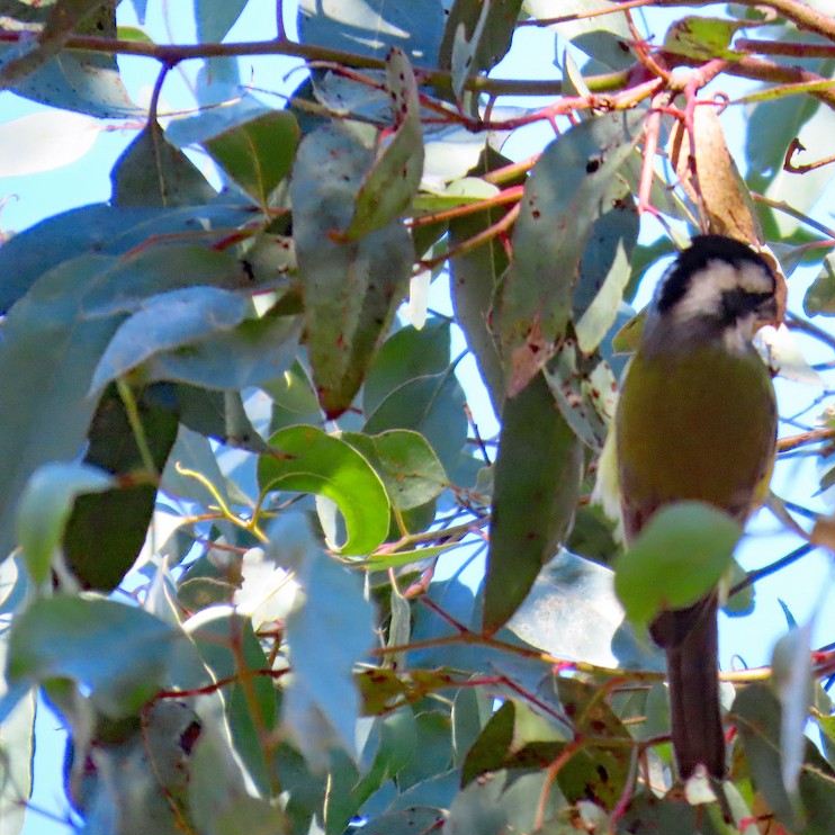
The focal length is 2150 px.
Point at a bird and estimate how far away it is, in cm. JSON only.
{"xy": [698, 446], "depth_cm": 70.3}
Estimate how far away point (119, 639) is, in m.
0.46
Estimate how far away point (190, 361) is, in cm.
49.3
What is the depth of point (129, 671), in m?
0.45
